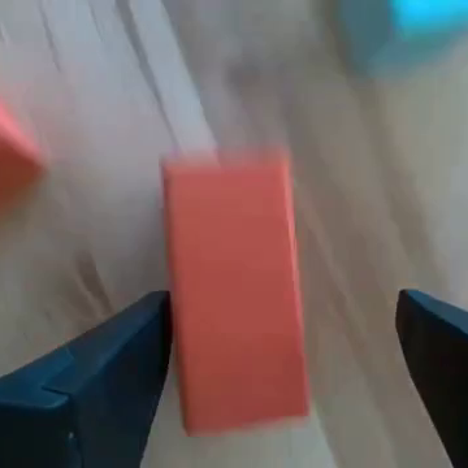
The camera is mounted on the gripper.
1. If someone at the camera is told to take the leftmost of the two, which do they pick, the small teal cube @ x=399, y=30 or the red block @ x=232, y=245?
The red block
2. If this image were displayed mirrored, would the small teal cube @ x=399, y=30 show up on the right or left half?
Left
